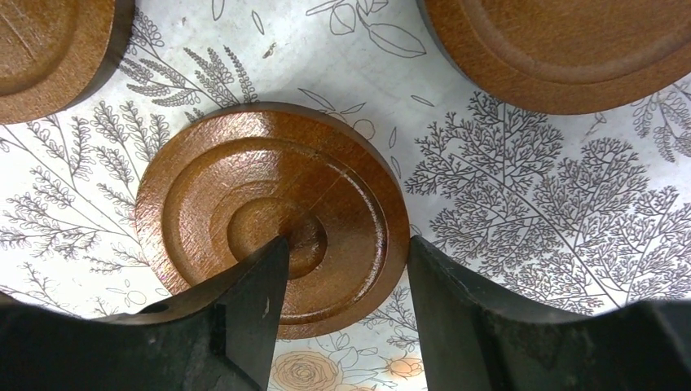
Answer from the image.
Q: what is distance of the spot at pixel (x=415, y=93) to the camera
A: 125mm
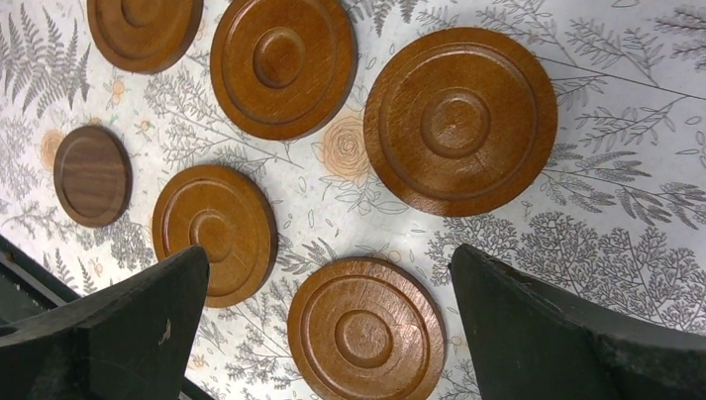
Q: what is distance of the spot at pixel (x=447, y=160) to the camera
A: 259mm
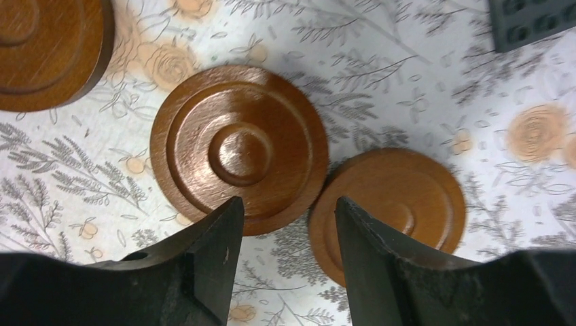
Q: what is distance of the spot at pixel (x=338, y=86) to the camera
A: 180mm
